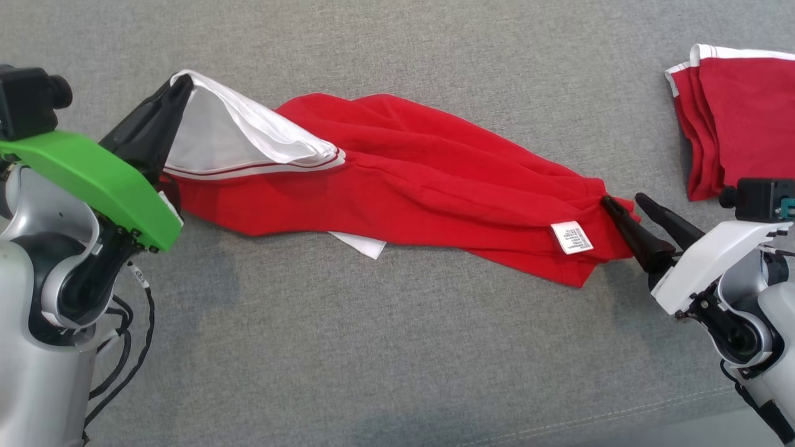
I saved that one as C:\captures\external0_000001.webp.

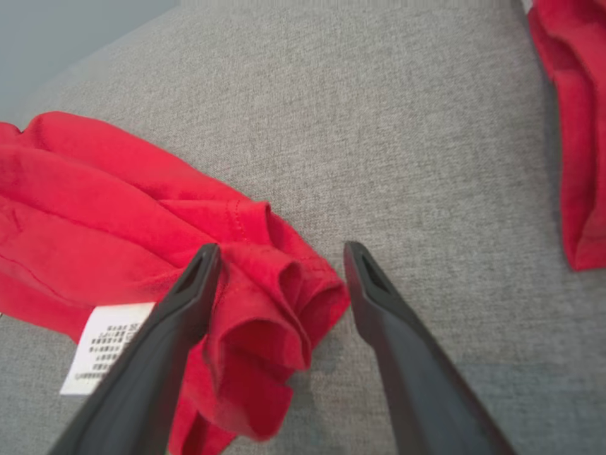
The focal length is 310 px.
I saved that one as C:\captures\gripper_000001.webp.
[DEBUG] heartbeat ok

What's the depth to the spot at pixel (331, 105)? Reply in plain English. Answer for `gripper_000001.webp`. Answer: Approximately 14.8 cm.
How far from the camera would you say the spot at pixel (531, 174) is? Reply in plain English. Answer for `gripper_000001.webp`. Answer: About 11.0 cm from the camera.
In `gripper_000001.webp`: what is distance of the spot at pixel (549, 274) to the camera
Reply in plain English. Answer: Maybe 10.0 cm.
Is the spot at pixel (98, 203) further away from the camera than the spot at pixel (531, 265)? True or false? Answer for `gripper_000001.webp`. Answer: true
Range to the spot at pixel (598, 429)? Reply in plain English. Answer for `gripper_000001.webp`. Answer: Roughly 8.6 cm from the viewpoint.
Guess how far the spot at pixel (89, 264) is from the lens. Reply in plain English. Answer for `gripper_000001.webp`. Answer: Roughly 12.7 cm.
